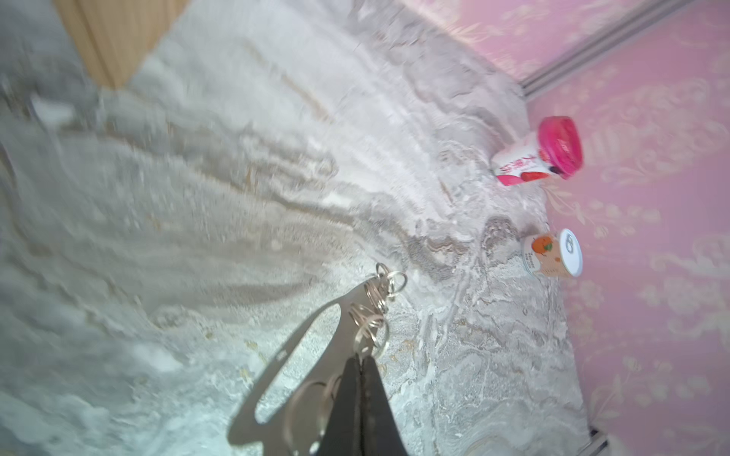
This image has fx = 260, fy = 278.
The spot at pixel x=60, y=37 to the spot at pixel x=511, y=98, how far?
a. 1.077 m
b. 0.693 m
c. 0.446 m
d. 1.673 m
b.

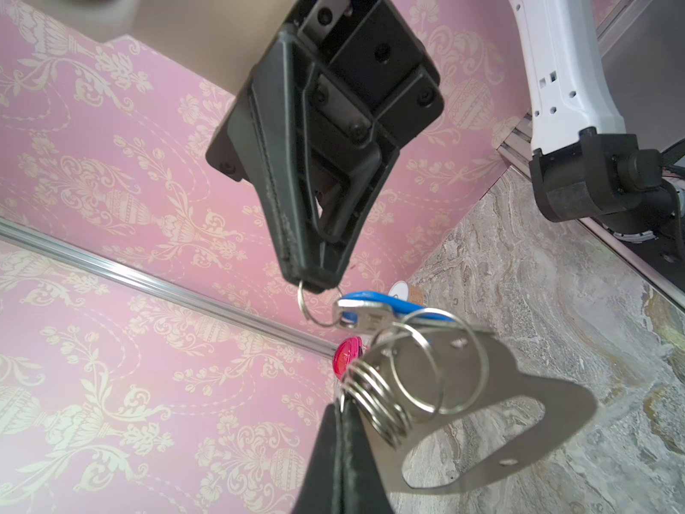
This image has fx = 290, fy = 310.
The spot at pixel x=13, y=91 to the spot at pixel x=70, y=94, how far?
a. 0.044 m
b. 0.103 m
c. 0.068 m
b.

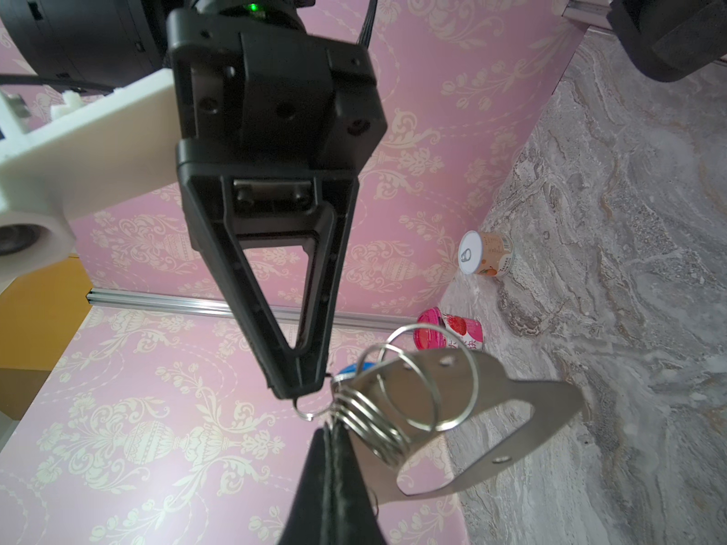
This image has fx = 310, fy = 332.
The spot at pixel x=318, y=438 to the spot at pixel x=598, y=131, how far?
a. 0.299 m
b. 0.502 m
b.

